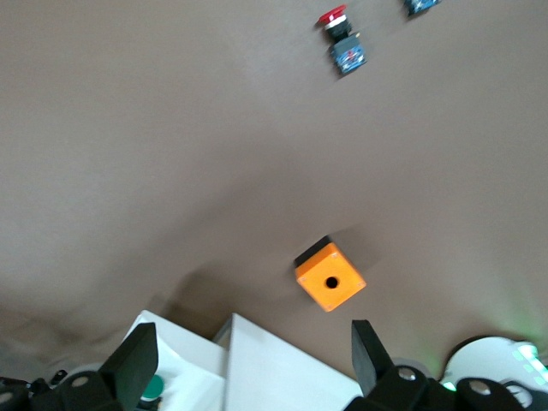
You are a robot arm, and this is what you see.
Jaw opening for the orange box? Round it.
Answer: About 3 inches
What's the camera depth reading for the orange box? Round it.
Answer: About 19 inches
